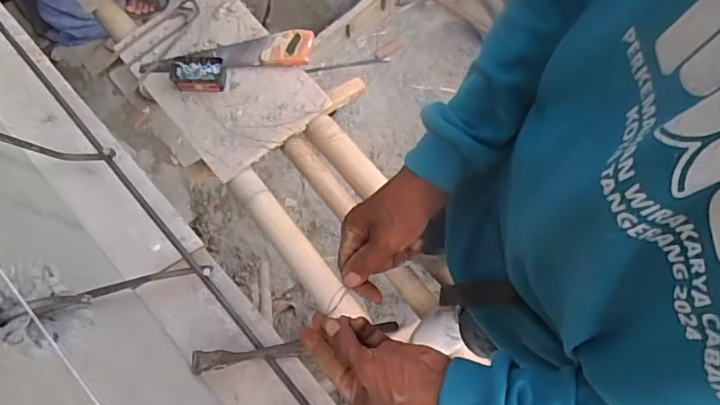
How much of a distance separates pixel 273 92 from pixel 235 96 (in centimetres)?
10.1

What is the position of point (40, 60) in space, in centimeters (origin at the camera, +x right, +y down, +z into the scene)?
(-41.4, -18.4, 69.5)

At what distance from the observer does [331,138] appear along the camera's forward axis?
1443 millimetres

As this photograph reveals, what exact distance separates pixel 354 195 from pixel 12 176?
99.0 cm

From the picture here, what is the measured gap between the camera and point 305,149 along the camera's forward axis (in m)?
1.432

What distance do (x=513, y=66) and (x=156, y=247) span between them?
1.475 feet

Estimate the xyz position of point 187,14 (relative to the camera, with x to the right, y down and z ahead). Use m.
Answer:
(-0.484, -0.529, 1.503)

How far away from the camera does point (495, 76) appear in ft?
1.352

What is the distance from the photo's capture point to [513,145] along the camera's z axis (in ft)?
1.402

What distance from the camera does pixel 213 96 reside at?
1426 mm

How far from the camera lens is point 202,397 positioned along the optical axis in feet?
1.748

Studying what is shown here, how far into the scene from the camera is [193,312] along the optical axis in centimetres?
60.7

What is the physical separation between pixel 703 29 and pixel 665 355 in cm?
16.7

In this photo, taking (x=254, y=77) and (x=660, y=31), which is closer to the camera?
(x=660, y=31)

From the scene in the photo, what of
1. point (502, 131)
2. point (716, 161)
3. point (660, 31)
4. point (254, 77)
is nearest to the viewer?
point (716, 161)

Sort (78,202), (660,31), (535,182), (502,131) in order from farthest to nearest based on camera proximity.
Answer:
(78,202) → (502,131) → (535,182) → (660,31)

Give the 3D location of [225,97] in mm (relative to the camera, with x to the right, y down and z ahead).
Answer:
(-360, -281, 1434)

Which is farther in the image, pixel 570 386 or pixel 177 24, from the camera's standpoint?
pixel 177 24

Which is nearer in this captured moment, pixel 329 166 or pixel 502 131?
pixel 502 131

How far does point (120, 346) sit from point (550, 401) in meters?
0.356

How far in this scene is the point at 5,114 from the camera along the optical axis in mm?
638

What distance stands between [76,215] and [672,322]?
23.07 inches

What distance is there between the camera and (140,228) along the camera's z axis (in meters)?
0.642
